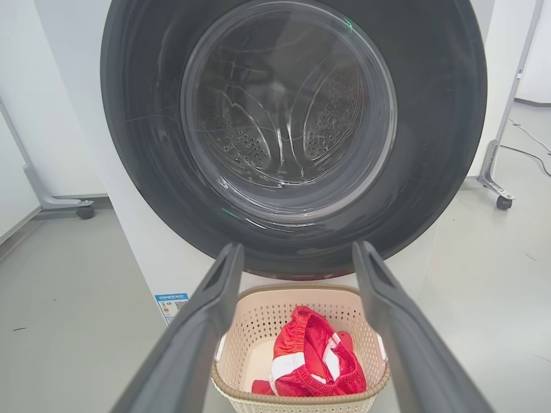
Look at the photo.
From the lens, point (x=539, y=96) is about 259.9 cm away.
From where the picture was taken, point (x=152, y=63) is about 35.9 cm away.
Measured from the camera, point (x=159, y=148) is 41.7 cm away.
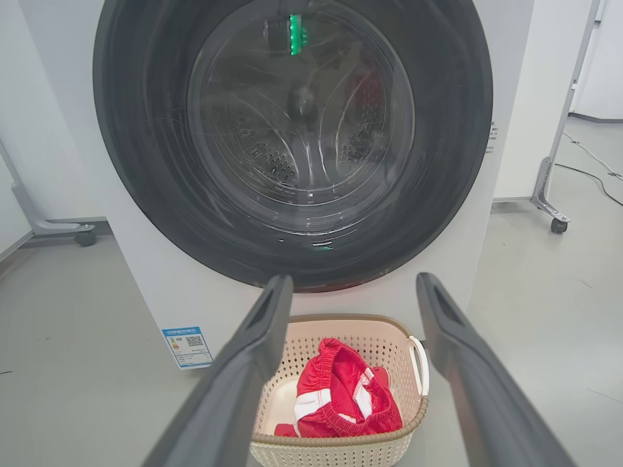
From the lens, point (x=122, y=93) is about 37.8 cm away.
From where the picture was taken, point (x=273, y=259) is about 48.3 cm away.
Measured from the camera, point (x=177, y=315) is 57.8 cm away.
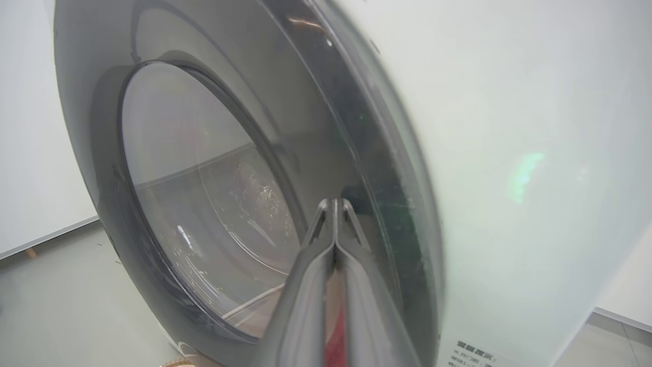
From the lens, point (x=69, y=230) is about 87.1 cm away.
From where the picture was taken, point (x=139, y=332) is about 57.8 cm away.
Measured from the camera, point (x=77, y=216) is 87.4 cm away.
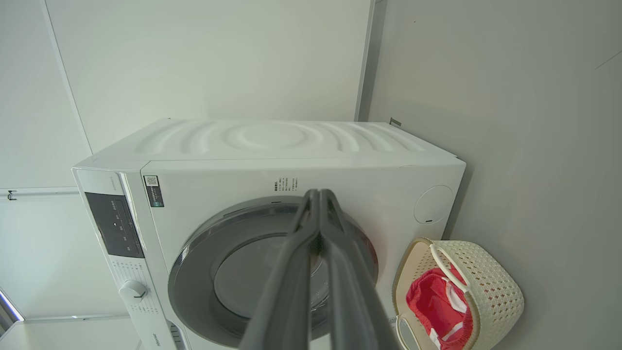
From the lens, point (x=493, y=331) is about 33.4 cm away.
